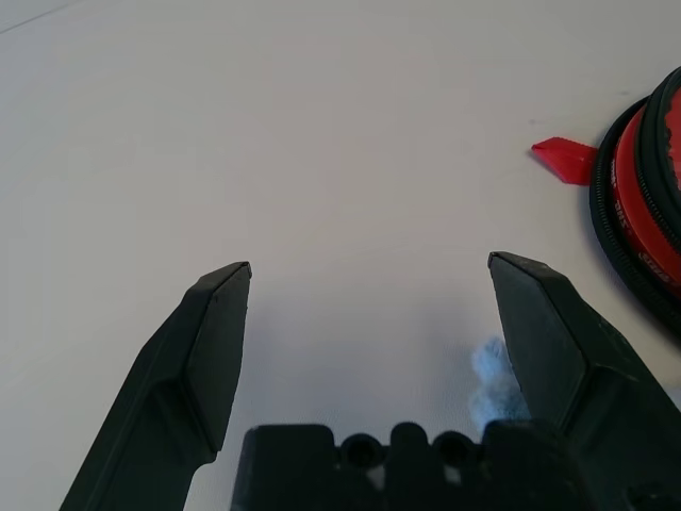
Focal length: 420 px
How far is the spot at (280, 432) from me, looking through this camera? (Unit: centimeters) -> 6.4 cm.
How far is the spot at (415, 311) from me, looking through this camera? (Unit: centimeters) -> 18.7 cm.
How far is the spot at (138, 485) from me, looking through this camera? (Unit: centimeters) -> 6.8 cm.
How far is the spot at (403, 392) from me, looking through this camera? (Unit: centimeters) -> 16.9 cm.
